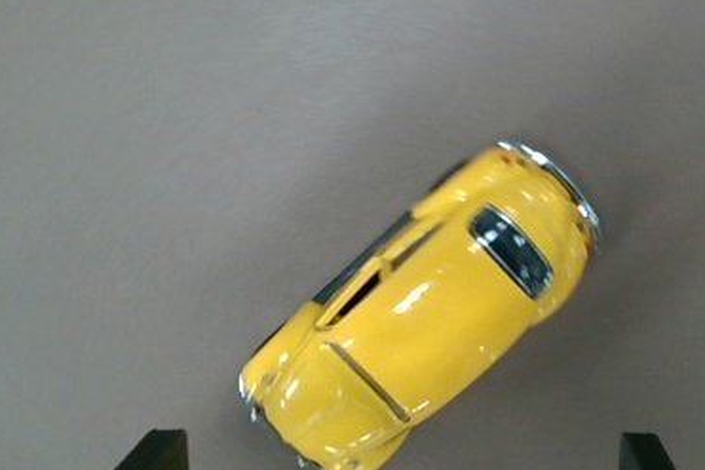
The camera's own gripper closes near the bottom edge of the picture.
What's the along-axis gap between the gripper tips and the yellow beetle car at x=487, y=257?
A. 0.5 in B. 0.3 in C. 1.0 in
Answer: C.
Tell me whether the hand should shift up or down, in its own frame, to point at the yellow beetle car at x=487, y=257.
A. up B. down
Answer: A.
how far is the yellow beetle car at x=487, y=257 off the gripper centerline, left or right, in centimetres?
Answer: Right: 1.9 cm.
